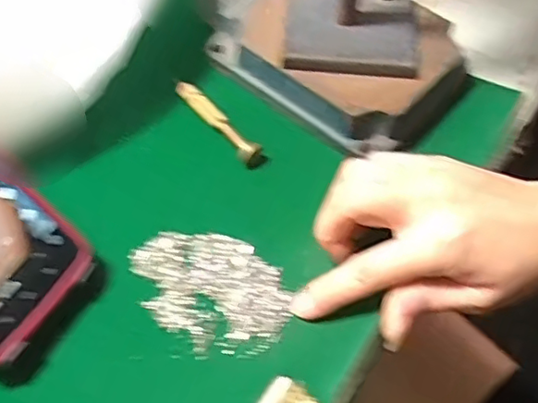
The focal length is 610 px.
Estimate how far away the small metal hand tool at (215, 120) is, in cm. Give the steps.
Edge pixels: (178, 81), (261, 164)
Actual size parallel to the image plane ~ 7.4 cm
Size in pixels = sqrt((261 - 178)**2 + (164 - 81)**2) = 117 px
Distance = focal length * actual size / size in pixels = 610 * 7.4 / 117 = 38.6 cm
